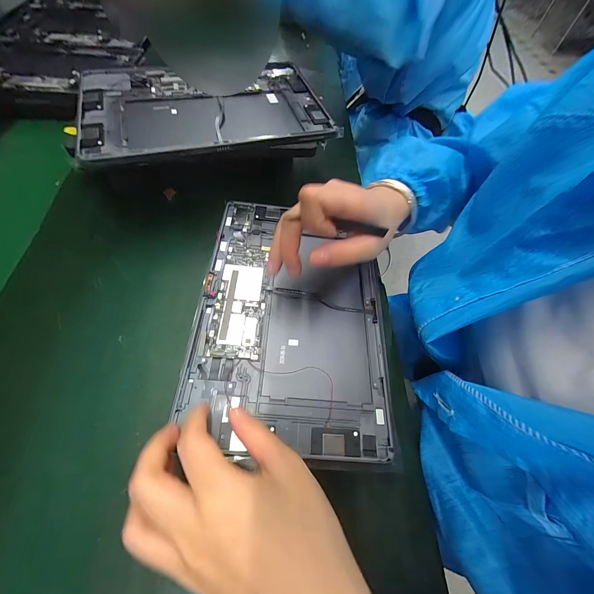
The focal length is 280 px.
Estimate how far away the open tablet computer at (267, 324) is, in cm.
27.1
